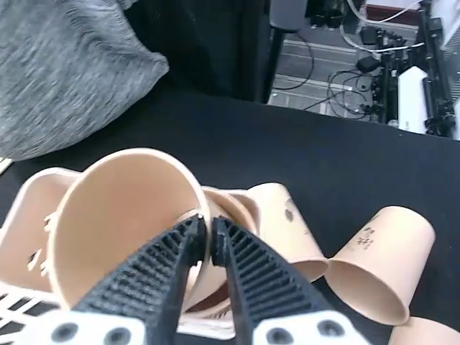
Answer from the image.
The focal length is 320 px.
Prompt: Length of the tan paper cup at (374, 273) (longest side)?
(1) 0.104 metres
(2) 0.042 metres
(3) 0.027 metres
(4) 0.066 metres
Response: 1

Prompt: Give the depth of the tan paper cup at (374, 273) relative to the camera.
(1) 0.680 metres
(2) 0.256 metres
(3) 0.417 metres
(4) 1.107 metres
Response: 2

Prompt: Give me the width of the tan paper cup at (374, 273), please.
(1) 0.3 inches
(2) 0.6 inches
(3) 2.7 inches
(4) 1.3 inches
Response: 3

